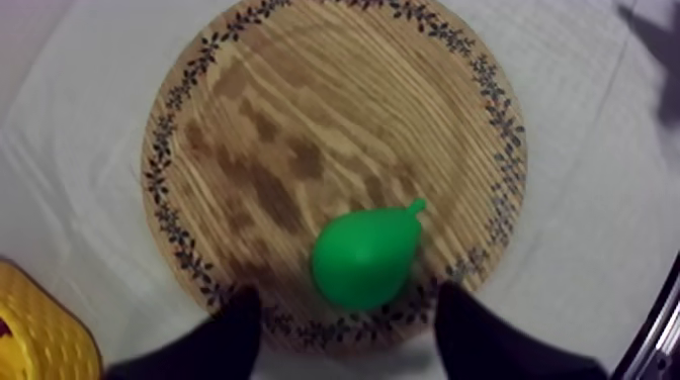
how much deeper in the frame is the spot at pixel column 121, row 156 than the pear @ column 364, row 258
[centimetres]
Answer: 8.9 centimetres
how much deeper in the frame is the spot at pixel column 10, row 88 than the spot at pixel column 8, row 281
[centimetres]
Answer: 8.4 centimetres
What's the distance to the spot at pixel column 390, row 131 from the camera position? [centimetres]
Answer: 31.3 centimetres
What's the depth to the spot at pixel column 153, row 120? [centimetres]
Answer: 33.7 centimetres
